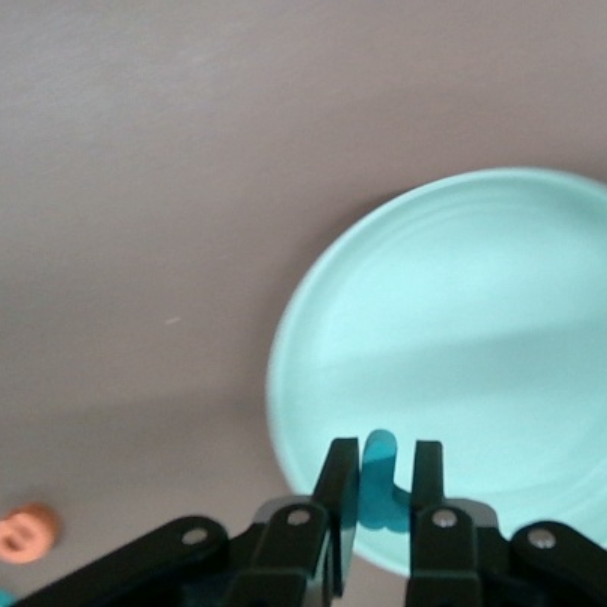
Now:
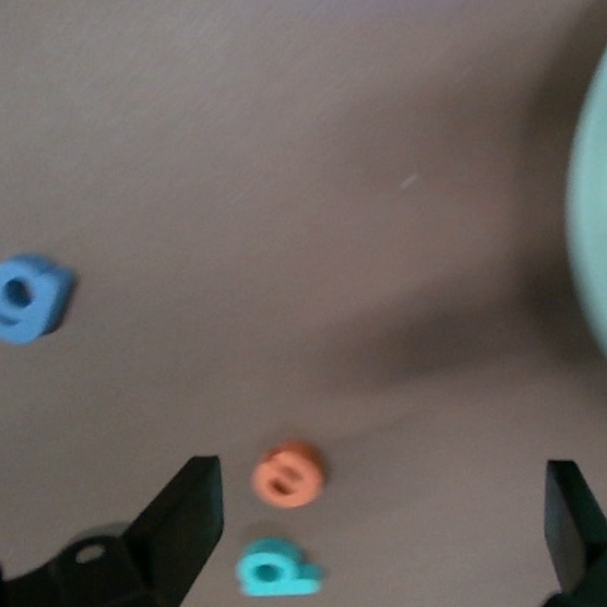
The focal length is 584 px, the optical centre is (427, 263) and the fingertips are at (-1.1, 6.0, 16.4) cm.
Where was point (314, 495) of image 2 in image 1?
[41, 554]
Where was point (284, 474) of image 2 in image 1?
[18, 533]
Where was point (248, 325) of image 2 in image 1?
[17, 403]
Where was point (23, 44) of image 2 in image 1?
out of view
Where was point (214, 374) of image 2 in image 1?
out of view
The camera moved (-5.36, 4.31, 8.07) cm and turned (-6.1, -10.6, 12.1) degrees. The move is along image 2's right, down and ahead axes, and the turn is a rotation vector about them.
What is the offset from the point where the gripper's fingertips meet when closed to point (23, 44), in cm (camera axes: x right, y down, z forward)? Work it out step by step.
Same point in image 1: out of view, so can't triangulate
Estimated depth ≈ 18.5 cm
Right of the camera ≈ -13.0 cm
Down from the camera ≈ -7.1 cm
Offset = (right, down, depth) - fingertips = (-13.0, -7.1, 18.5) - (-1.1, 6.0, 16.4) = (-11.9, -13.1, 2.1) cm
Between the fingers? no
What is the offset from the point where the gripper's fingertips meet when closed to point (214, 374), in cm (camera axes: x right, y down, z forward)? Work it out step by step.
Same point in image 1: out of view, so can't triangulate
Estimated depth ≈ 22.2 cm
Right of the camera = (x - centre x) × depth / focal length = (214 - 427) × 22.2 / 584 = -8.1 cm
Down from the camera = (y - centre y) × depth / focal length = (374 - 263) × 22.2 / 584 = 4.2 cm
Offset = (right, down, depth) - fingertips = (-8.1, 4.2, 22.2) - (-1.1, 6.0, 16.4) = (-7.0, -1.8, 5.8) cm
Between the fingers? no
